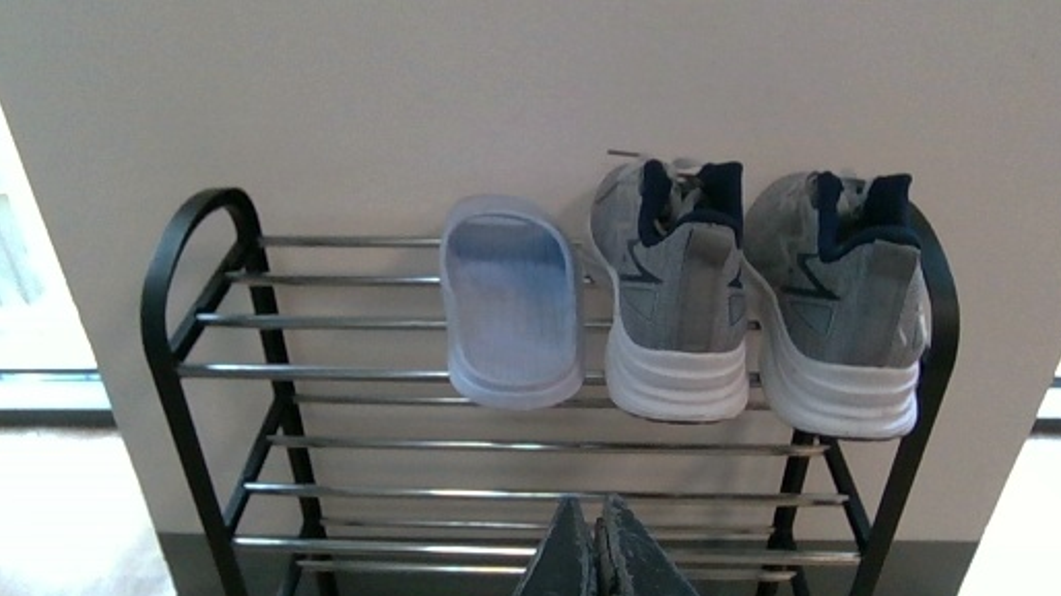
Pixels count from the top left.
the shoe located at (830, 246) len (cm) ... 15
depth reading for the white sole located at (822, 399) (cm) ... 43
